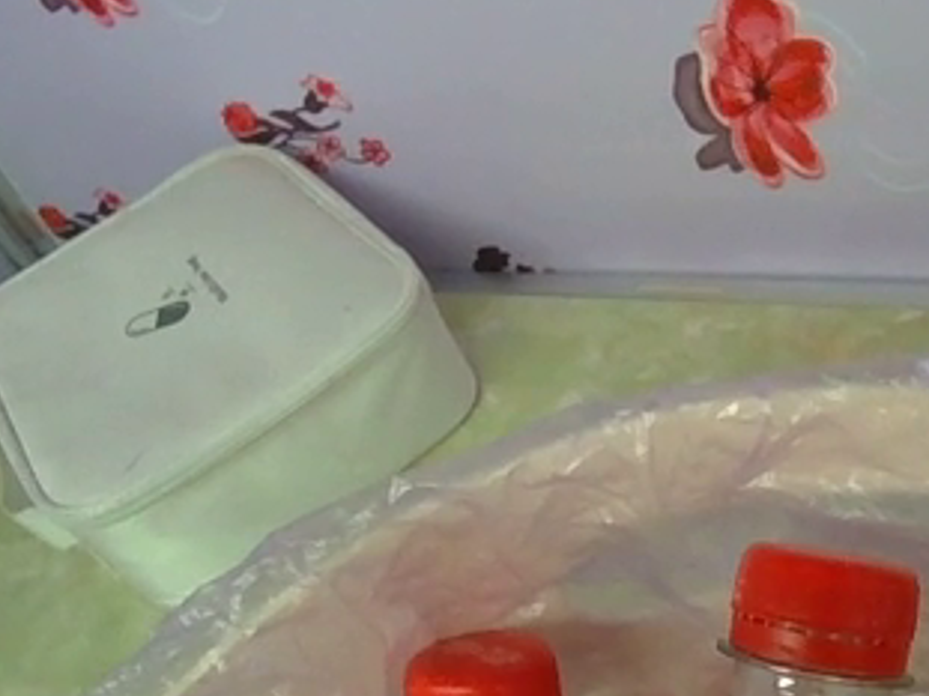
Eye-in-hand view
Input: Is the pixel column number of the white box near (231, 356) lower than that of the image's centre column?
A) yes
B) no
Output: A
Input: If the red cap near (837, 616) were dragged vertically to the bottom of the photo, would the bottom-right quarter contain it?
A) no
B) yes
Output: B
